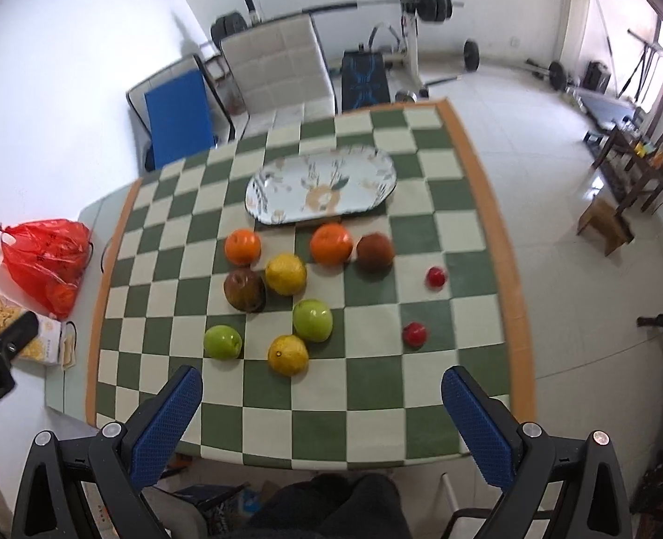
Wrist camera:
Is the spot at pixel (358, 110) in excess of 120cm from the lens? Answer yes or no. No.
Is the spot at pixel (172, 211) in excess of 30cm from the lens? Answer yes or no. Yes.
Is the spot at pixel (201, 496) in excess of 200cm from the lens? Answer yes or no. No.
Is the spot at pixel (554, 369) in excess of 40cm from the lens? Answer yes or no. Yes.
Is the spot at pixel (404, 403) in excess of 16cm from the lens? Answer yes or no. Yes.
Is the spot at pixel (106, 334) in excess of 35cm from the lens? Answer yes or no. Yes.
